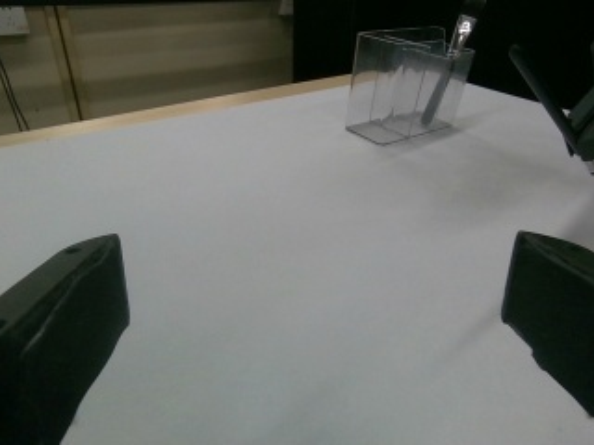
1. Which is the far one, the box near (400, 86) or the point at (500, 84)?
the point at (500, 84)
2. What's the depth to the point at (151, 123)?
Looks like 42.4 centimeters.
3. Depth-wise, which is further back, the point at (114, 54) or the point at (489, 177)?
I'd go with the point at (114, 54).
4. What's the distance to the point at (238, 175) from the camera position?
Maybe 34.6 centimeters.
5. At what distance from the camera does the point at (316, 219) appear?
I'd say 29.8 centimeters.
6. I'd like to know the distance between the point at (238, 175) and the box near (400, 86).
Roughly 17.9 centimeters in a straight line.
